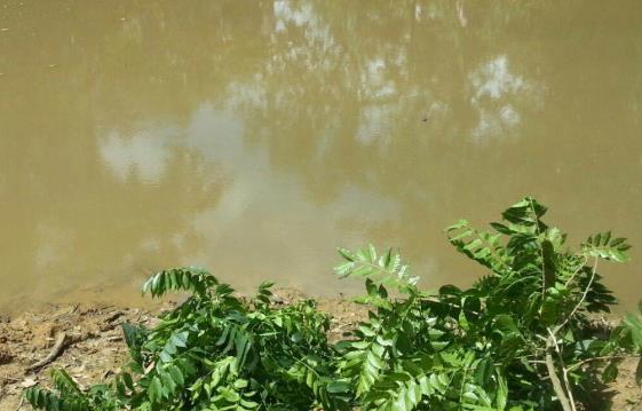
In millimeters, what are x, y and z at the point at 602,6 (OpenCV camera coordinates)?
(3491, -2469, 9964)

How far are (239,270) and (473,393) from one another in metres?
2.33

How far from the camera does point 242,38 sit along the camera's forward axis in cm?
905

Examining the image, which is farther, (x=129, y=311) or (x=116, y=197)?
(x=116, y=197)

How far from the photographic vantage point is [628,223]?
5.22m

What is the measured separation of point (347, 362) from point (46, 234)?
2.98 metres

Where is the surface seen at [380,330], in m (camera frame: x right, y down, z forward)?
(0.23, 0.48, 3.18)

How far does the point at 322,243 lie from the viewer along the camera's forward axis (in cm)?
516

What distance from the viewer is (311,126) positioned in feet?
22.2

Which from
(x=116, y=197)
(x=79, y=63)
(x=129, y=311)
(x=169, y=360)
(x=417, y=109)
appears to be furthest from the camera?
(x=79, y=63)

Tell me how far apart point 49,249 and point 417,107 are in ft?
11.0

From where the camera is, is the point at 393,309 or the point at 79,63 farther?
the point at 79,63

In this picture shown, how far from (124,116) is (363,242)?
2.97m

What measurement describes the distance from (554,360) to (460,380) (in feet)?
1.35

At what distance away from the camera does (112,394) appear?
11.0 ft

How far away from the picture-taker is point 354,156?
245 inches

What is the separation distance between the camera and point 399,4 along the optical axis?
10.3 meters

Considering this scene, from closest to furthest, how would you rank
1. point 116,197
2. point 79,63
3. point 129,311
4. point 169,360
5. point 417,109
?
point 169,360 < point 129,311 < point 116,197 < point 417,109 < point 79,63

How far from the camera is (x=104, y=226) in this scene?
5427mm

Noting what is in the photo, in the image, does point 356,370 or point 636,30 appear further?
point 636,30

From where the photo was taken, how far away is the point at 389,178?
5921 millimetres

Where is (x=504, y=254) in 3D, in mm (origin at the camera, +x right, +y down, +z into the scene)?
(768, 205, 3426)

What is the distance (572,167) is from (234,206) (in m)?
2.48
